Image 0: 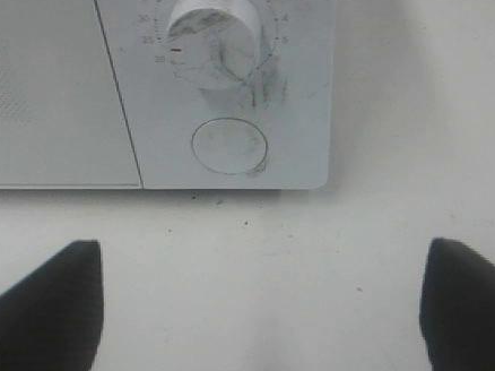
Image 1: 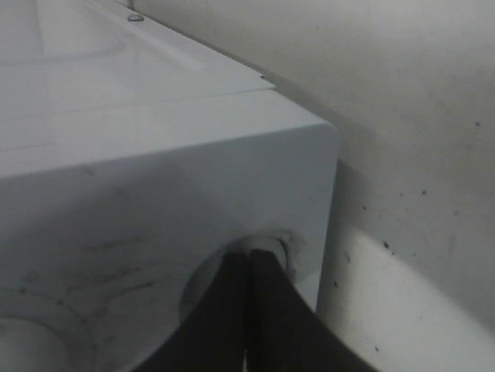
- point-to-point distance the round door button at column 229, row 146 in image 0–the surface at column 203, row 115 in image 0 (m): 0.021
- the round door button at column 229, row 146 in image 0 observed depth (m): 0.264
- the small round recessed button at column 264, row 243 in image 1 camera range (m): 0.119
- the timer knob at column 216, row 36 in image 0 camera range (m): 0.205
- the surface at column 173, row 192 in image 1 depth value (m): 0.098
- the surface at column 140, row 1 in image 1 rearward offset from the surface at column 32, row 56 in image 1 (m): 0.149
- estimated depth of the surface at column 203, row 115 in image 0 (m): 0.252
